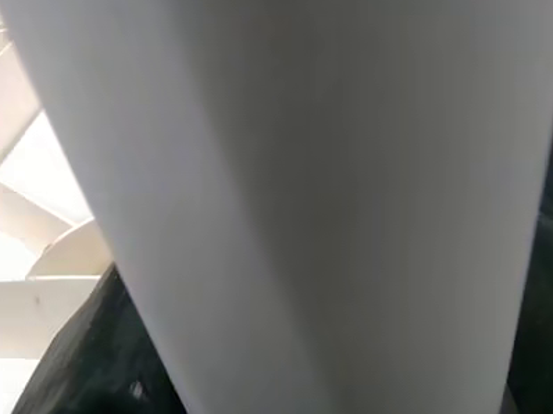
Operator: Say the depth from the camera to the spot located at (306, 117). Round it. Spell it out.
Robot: five centimetres
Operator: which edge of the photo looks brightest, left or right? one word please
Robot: left
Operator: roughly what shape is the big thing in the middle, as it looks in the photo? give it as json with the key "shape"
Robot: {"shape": "trapezoid"}
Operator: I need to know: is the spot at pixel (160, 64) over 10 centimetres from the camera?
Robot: no
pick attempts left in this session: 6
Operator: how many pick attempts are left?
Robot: 6 attempts
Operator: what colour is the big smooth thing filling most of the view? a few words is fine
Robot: grey, with a darker shaded patch
